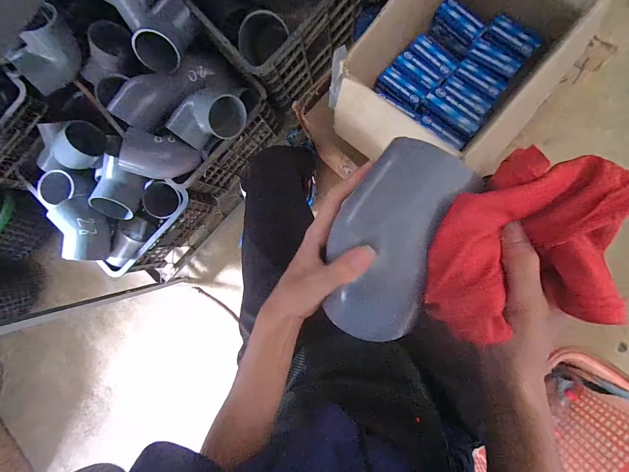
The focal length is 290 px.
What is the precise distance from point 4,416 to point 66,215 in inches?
45.17

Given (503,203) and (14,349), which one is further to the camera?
(14,349)

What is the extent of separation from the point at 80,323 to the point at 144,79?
936 millimetres

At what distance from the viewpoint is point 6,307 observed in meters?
0.963

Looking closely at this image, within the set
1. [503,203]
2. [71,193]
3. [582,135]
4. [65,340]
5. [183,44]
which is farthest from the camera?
[65,340]

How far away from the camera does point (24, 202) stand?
1.043 m

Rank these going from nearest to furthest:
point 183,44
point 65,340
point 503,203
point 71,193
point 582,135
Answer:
point 503,203 → point 183,44 → point 71,193 → point 582,135 → point 65,340

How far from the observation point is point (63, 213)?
68.1 cm

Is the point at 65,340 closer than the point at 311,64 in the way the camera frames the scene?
No

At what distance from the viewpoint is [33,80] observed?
70.4cm

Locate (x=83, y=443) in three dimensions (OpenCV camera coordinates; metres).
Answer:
(-0.893, 0.801, 1.134)

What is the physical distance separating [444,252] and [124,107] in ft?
2.443

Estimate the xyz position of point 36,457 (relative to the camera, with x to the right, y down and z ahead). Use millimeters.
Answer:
(-1093, 870, 1153)

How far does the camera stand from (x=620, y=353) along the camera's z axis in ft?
3.002

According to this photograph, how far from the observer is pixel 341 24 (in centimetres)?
75.6

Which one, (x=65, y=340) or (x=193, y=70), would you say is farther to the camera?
(x=65, y=340)

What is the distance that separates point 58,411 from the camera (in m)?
1.176

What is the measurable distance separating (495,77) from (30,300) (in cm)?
156.6

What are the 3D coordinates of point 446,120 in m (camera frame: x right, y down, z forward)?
(0.254, -0.220, 0.562)

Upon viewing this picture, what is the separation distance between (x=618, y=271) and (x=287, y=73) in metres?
1.180

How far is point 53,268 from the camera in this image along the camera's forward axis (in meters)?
1.159

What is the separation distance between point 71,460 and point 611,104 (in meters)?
2.245

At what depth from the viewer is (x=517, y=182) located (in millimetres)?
182
